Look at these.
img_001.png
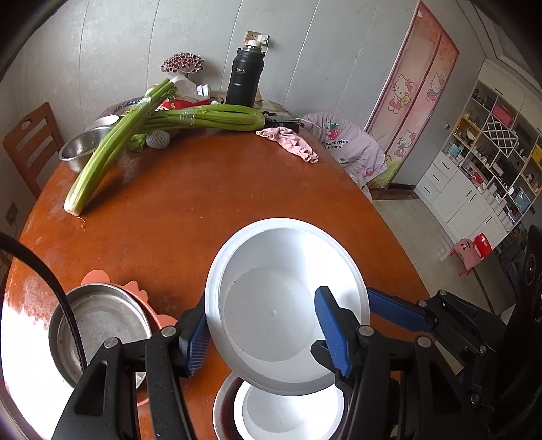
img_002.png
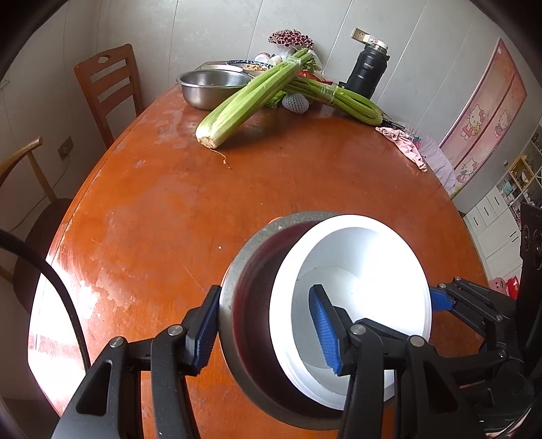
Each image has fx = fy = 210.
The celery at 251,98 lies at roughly 10.4 inches from the camera.
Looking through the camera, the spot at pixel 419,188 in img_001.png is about 95.6 inches away.
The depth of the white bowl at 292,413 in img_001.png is 6.6 inches.
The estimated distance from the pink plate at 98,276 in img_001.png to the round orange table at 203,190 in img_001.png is 9.7 inches.
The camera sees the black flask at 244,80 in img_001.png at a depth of 20.6 inches.
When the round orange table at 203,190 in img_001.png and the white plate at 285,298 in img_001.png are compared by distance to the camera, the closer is the white plate.
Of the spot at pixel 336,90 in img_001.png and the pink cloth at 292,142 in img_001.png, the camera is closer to the pink cloth at 292,142 in img_001.png.
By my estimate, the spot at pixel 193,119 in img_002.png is 12.9 inches from the camera.
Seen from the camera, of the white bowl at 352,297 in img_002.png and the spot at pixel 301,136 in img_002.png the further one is the spot at pixel 301,136 in img_002.png.
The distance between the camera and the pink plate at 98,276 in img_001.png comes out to 7.5 inches.
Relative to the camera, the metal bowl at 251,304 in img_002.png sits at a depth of 4.3 inches.
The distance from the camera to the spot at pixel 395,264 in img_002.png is 4.8 inches.
